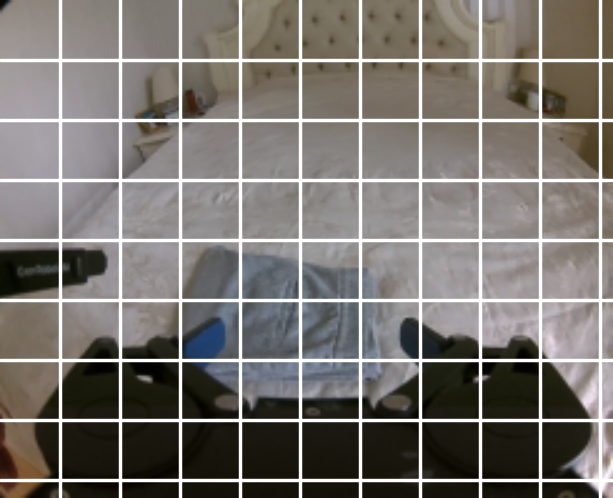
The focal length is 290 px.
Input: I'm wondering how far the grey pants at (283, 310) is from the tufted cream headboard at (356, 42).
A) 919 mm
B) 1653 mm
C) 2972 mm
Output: B
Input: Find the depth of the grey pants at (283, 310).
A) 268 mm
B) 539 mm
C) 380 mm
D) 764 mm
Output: C
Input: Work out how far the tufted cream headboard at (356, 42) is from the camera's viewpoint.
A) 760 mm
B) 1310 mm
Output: B
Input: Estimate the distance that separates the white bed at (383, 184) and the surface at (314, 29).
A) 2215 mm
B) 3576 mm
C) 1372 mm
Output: C
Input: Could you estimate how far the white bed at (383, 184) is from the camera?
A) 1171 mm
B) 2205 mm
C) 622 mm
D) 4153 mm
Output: C
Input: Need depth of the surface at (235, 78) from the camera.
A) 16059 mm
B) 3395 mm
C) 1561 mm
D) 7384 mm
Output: C
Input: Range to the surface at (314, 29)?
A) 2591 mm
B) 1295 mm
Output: B
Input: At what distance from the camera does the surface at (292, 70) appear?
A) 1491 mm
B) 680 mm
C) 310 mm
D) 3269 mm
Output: A
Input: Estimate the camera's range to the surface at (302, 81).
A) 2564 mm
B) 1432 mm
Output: B
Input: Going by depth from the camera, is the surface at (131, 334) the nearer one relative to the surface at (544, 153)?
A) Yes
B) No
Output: A
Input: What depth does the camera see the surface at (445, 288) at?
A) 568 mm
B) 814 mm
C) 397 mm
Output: C
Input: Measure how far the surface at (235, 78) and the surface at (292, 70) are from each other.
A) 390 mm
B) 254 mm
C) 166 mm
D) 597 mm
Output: A
